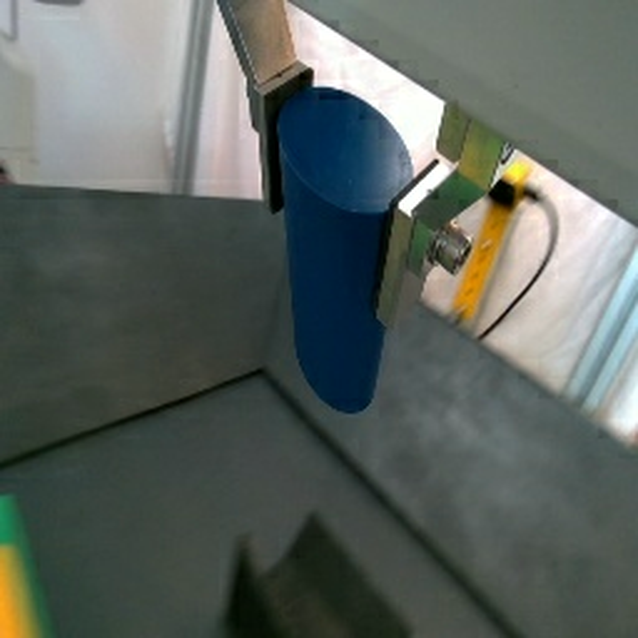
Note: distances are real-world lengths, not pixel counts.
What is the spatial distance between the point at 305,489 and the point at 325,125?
38.6 cm

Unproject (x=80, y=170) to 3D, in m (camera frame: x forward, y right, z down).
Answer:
(0.938, -0.559, -0.275)

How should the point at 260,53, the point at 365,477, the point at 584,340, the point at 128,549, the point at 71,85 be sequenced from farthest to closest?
the point at 71,85 → the point at 584,340 → the point at 365,477 → the point at 128,549 → the point at 260,53

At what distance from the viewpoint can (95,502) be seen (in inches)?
14.35

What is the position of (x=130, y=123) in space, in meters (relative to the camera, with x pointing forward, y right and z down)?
(0.963, -0.449, -0.370)

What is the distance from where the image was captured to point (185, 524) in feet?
1.24

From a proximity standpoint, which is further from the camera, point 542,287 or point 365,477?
point 542,287

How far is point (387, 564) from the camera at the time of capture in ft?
1.36

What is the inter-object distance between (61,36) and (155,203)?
58.1 centimetres

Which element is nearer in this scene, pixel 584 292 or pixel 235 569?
pixel 235 569

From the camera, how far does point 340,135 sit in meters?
0.12

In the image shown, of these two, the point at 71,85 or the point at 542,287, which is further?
the point at 71,85

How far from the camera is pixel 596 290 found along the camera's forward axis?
51.4 centimetres

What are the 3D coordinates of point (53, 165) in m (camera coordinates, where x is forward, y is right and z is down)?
(0.903, -0.603, -0.274)

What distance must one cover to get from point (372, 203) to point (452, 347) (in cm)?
45.7

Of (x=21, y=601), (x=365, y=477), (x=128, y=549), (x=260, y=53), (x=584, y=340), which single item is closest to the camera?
(x=260, y=53)

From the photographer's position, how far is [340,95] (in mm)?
134

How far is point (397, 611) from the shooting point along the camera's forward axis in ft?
1.09

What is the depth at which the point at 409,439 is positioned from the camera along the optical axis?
0.49 m

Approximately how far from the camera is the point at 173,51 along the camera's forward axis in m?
0.96

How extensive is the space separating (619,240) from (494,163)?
537mm

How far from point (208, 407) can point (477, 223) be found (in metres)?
0.44

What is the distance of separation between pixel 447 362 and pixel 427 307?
7.1 cm
